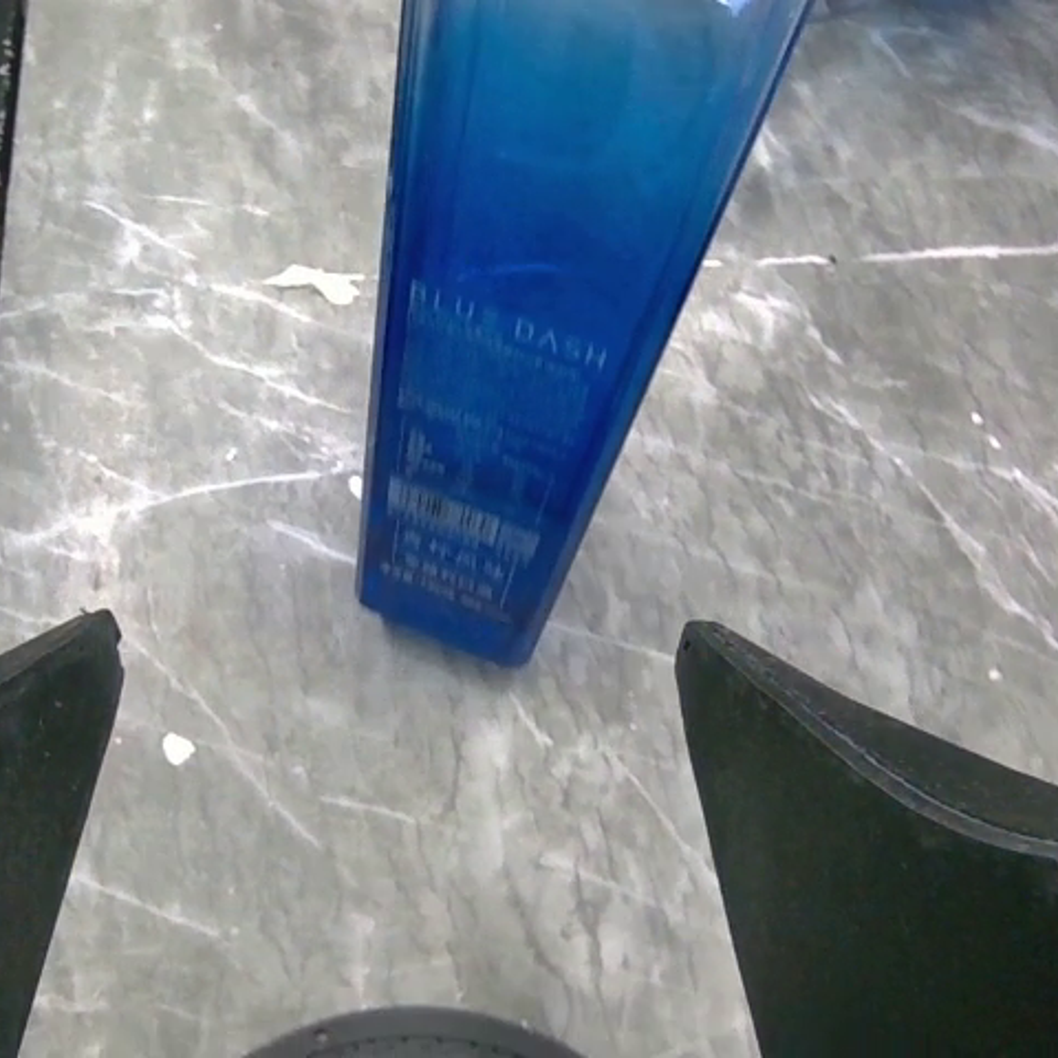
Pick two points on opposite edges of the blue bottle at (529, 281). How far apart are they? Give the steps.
Physical size ≈ 5.9 cm
Edges: (387, 221), (667, 340)
Size in the image = √((667 - 387)² + (340 - 221)²) = 304 px
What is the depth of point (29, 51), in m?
0.39
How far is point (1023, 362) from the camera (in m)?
0.35
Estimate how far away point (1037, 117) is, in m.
0.39
